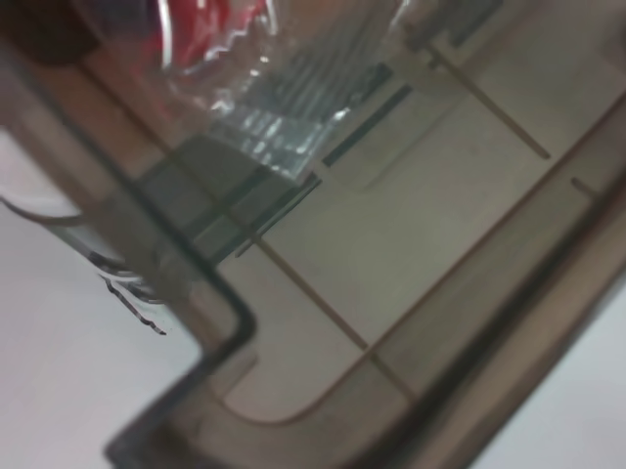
Straight-line distance, the spot at pixel (61, 413) to the spot at pixel (24, 422)? Answer in mm. Leave out the unit. 21
What's the 3D distance the spot at pixel (23, 272) to the spot at pixel (23, 282)? Answer in mm. Leave out the unit. 6
Could you estimate how far the spot at pixel (27, 326) is from the camera? Answer in mm. Leave out the unit. 346
What depth would a depth sensor at the camera report for the spot at pixel (23, 282)? Answer in mm. Leave out the unit. 347
